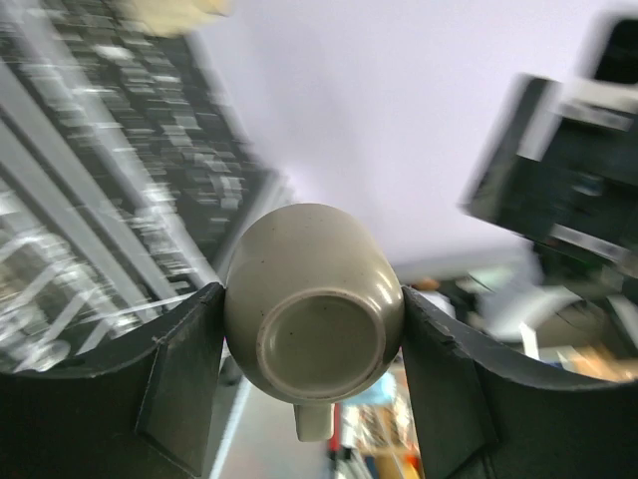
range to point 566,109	256 mm
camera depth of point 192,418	102 mm
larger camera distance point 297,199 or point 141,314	point 297,199
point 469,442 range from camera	80 mm
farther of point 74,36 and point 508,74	point 508,74
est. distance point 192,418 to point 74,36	402 mm
